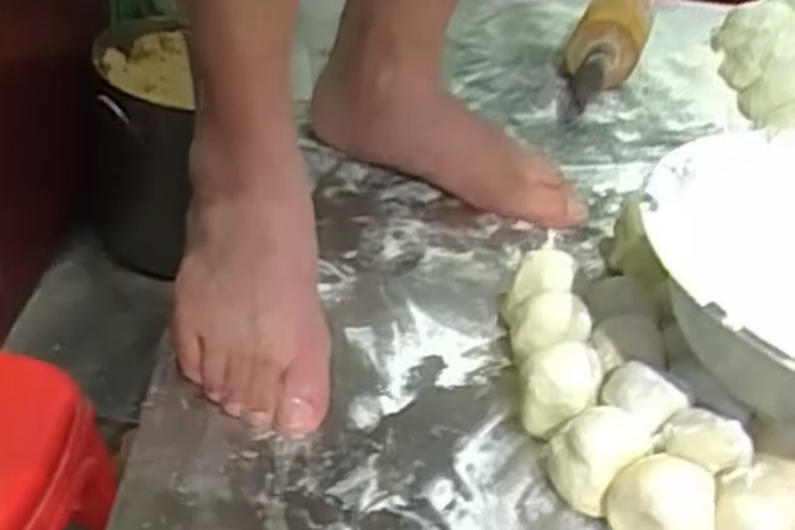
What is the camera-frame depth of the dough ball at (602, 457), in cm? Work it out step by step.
Opposite edges: (628, 412), (562, 500)
True size across the line of sight ≈ 6.3 cm
Size in the image = √((628 − 562)² + (500 − 412)²) = 110 px
Focal length ≈ 910 px
Depth = focal length × true size ÷ size in the image = 910 × 6.3 ÷ 110 = 52.1 cm
